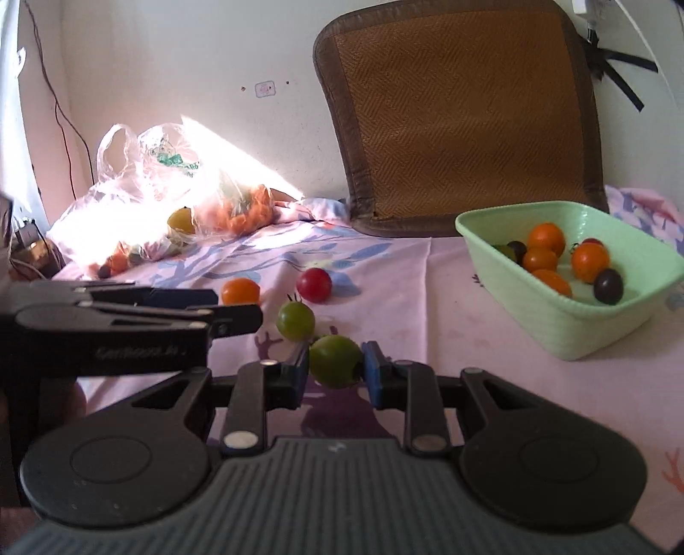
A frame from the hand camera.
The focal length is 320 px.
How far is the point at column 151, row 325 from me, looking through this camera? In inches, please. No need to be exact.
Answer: It's 4 inches away.
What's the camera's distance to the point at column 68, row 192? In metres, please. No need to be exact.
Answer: About 0.58 metres.
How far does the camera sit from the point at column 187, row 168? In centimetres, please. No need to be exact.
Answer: Roughly 46 centimetres from the viewpoint.
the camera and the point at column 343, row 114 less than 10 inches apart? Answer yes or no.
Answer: no
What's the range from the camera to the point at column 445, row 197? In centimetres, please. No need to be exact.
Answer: I'd estimate 42 centimetres.
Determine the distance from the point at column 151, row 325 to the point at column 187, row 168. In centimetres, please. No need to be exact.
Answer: The distance is about 44 centimetres.
